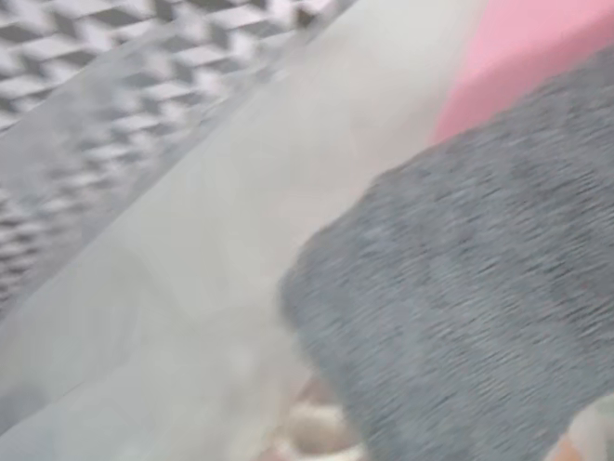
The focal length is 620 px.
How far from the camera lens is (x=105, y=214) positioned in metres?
0.646

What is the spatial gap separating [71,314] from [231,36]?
0.316 metres

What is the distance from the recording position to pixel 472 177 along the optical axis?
0.565 ft

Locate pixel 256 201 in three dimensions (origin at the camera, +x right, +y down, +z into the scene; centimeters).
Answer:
(-2.9, -2.1, 46.6)

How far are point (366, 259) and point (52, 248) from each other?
593 mm

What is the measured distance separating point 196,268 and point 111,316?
132 mm

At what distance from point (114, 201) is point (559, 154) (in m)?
0.531

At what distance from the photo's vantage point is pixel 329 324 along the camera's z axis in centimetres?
20.7

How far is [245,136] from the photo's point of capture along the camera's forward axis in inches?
19.21

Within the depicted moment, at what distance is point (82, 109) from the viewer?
0.549m

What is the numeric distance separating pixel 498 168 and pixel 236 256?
12.73 inches

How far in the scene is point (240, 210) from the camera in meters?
0.479

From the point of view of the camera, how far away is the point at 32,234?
0.715 metres

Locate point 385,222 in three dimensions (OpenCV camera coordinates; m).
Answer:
(0.025, -0.003, 0.193)

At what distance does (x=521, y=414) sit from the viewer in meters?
0.158

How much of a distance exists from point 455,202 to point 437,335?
3.6cm

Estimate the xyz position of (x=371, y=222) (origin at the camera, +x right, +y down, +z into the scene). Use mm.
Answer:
(22, -3, 197)

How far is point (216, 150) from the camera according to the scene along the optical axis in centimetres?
51.6
